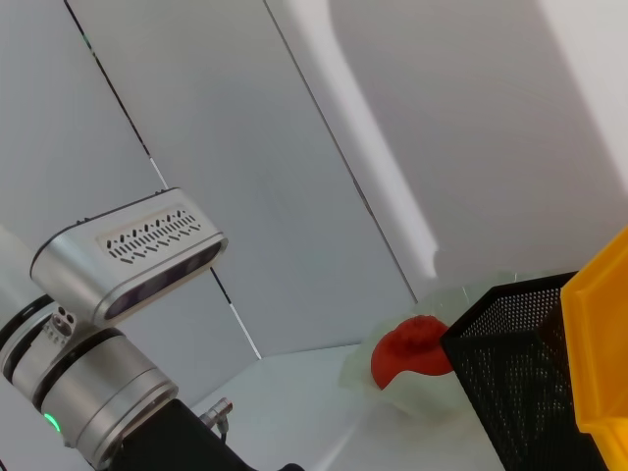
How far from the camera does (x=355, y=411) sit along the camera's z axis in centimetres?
62.7

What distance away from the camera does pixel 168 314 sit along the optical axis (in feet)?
3.145

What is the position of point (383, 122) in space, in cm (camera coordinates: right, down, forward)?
(6.8, -12.5, 64.7)

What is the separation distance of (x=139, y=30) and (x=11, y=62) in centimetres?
19.7

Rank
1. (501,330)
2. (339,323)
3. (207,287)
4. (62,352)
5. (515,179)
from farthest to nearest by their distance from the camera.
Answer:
1. (207,287)
2. (339,323)
3. (515,179)
4. (501,330)
5. (62,352)

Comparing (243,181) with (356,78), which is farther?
(243,181)

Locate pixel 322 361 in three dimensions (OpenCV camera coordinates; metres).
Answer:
(0.002, 0.177, 0.845)

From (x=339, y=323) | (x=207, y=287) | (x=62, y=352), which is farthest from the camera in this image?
(x=207, y=287)

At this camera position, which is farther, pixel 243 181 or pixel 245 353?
pixel 245 353

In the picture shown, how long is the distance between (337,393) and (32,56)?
0.664m

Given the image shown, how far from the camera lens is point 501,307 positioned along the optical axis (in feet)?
1.363

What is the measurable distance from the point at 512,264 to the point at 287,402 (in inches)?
13.04

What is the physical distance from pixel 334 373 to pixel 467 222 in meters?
0.278

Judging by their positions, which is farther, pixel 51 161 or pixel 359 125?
pixel 51 161

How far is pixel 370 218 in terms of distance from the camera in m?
0.723

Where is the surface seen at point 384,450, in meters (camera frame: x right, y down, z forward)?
(0.055, 0.185, 0.518)

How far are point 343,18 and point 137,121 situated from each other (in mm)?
466

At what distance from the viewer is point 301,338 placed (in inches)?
36.48

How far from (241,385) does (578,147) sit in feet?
2.048

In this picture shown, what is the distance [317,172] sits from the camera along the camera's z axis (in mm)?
746

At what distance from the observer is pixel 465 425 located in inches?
19.31

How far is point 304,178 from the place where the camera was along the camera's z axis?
767 mm

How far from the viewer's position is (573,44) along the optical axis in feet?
1.611
